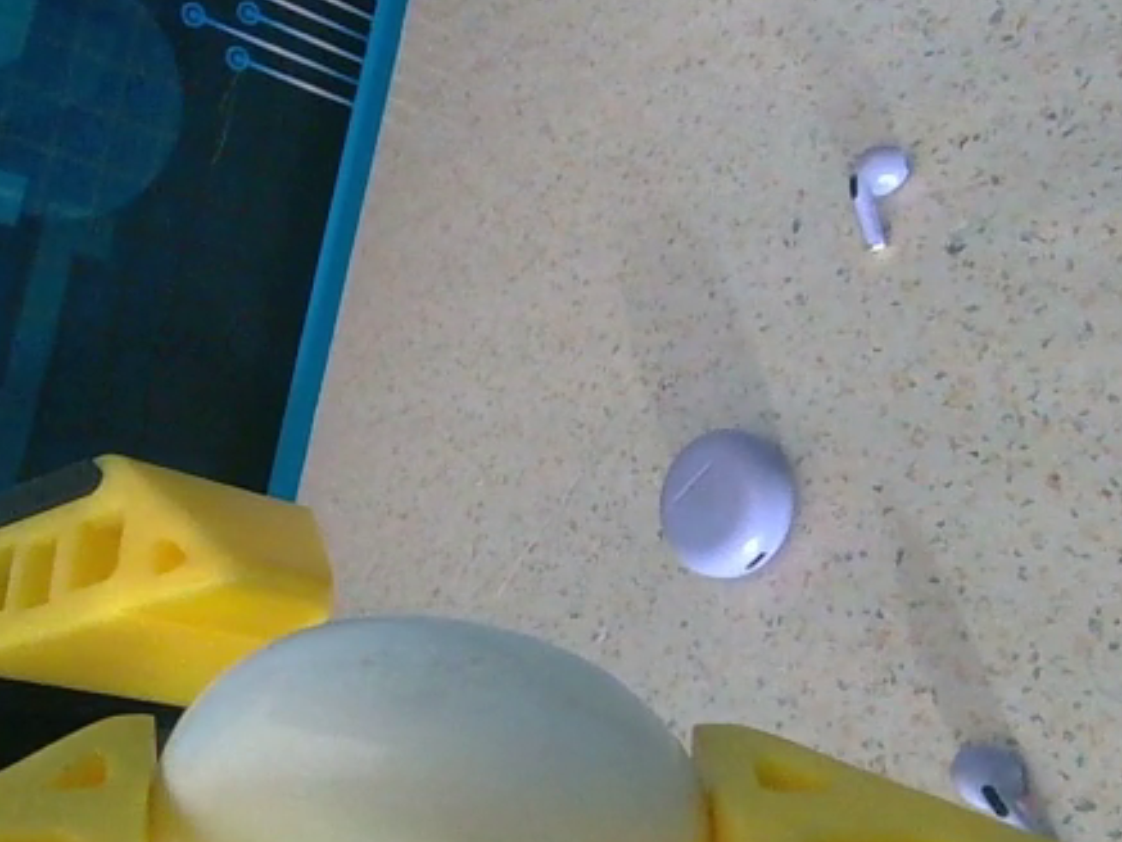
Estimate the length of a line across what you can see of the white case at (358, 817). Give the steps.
Actual size ≈ 4.3 cm
Opposite edges: (160, 817), (699, 817)
Size in pixels = 699 - 160 = 539 px
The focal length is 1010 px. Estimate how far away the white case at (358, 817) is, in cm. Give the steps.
Depth = focal length * actual size / size in pixels = 1010 * 4.3 / 539 = 8.1 cm
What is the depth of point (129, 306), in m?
0.717
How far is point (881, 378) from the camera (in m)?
0.307
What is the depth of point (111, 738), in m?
0.087
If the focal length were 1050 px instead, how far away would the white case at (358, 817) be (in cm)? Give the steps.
Depth = focal length * actual size / size in pixels = 1050 * 4.3 / 539 = 8.4 cm
